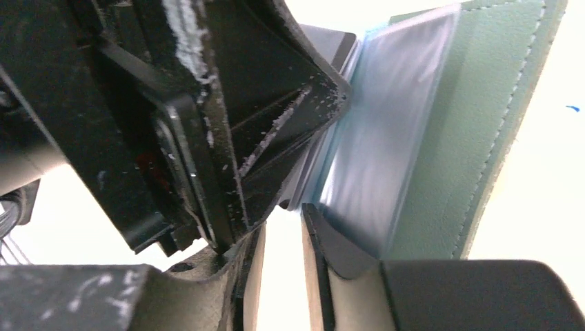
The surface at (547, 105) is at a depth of 4.1 inches.
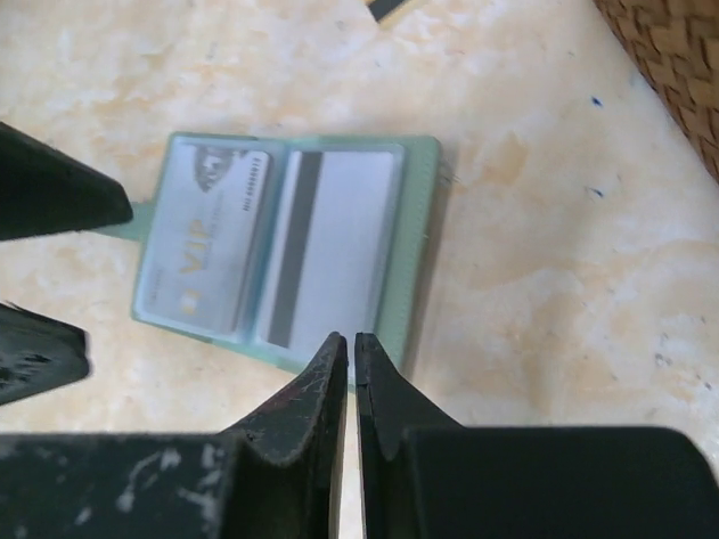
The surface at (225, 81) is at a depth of 10.3 inches.
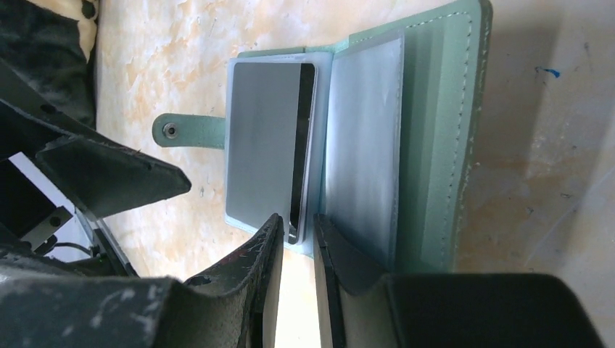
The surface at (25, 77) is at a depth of 15.3 inches.
